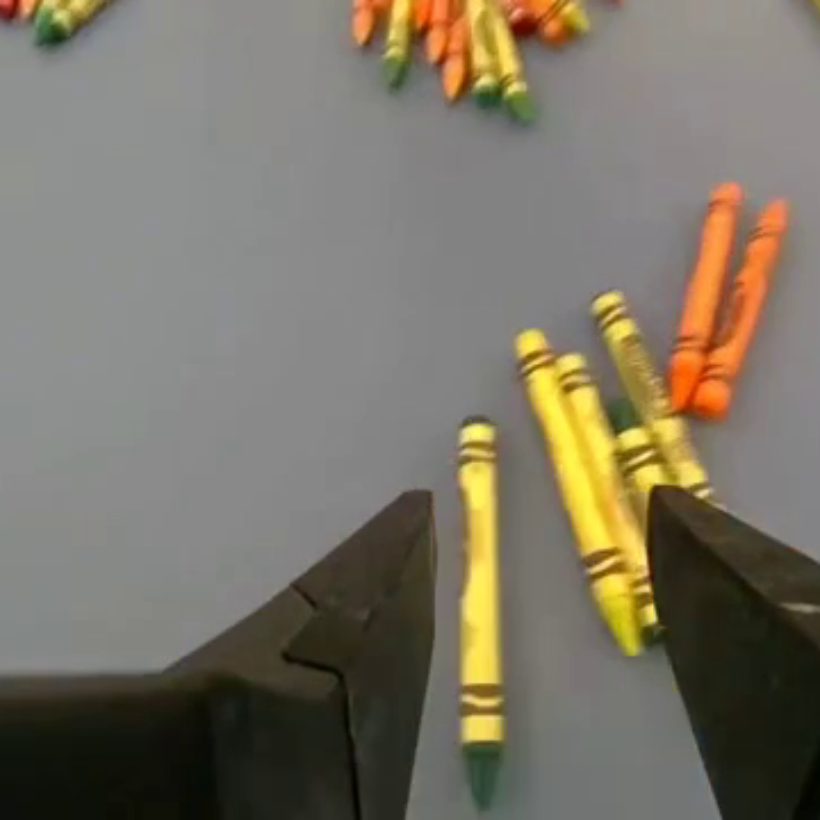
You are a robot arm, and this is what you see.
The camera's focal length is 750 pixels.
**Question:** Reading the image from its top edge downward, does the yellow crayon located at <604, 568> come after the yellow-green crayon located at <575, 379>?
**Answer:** Yes.

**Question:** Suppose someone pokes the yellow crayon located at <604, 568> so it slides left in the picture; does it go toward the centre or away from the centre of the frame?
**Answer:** Toward the centre.

